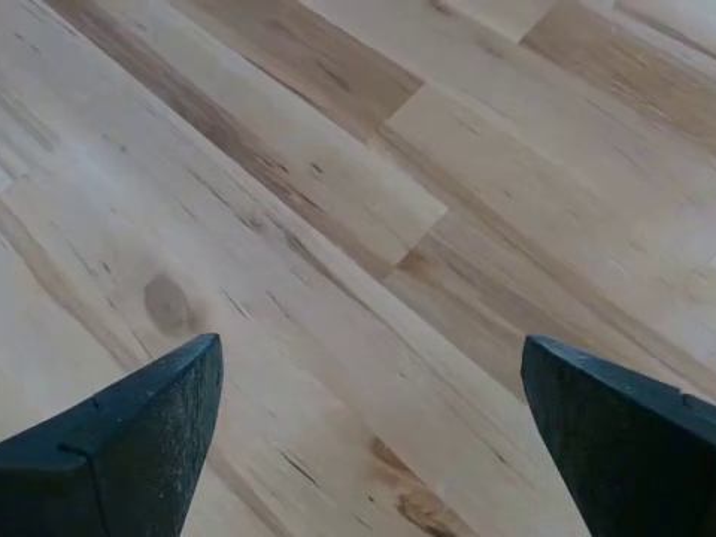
Tell me if the surface at 339,352 is farther away than the surface at 563,117. Return a boolean.
False
Please tell me whether the surface at 597,117 or the surface at 521,479 is farther from the camera.
The surface at 597,117.
How much distance separates the camera from the surface at 266,206? (in cm)
Roughly 21 cm.
Find the real distance, not the image one, between the surface at 563,117 and the surface at 339,352. (in cm)
Roughly 14 cm.
camera to the surface at 692,160 distance pls
(in cm)
Roughly 20 cm.
Guess how far the surface at 87,278 is from the lens. (in cm)
Roughly 20 cm.
